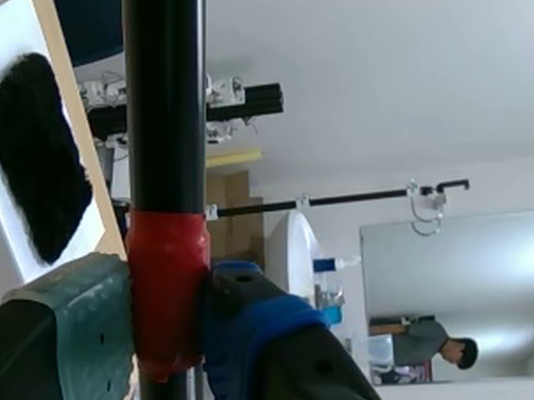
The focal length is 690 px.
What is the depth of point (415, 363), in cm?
261.7
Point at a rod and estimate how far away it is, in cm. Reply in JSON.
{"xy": [159, 94], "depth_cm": 10.6}
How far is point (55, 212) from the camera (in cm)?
36.3
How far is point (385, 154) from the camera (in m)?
2.642
